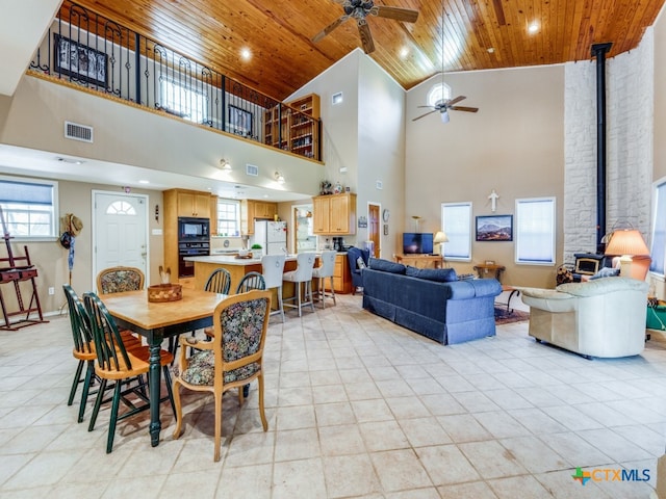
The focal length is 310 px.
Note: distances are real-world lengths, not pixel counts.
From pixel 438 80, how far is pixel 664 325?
7.22m

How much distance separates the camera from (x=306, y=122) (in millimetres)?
8094

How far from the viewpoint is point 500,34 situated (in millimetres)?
6066

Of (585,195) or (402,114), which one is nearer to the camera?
(585,195)

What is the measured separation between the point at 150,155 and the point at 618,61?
9.03m

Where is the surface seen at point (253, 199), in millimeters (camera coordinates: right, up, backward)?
(-2009, 1273, -7719)

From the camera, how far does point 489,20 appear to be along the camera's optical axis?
555 cm

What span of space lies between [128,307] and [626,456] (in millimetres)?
3442

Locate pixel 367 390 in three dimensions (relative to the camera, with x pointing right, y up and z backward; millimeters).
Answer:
(300, -1214, -2635)

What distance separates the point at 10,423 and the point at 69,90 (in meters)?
3.50

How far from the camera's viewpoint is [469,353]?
11.4 ft

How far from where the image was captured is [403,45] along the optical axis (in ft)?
21.7

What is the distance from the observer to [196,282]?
525 cm

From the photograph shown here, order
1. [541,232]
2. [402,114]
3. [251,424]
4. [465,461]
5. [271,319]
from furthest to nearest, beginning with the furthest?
[402,114] → [541,232] → [271,319] → [251,424] → [465,461]

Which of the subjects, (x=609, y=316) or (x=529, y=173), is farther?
(x=529, y=173)

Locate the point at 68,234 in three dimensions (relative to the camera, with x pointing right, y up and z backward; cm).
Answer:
(-439, 25, -507)

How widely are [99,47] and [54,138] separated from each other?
12.5 ft

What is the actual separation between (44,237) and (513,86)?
10.1m

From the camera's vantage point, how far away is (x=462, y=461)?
5.88 ft

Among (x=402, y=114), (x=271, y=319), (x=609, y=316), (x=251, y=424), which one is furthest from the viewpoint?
(x=402, y=114)

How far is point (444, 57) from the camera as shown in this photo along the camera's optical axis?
281 inches

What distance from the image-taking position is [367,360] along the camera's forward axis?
3.28 m

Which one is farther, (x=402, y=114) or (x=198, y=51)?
(x=402, y=114)
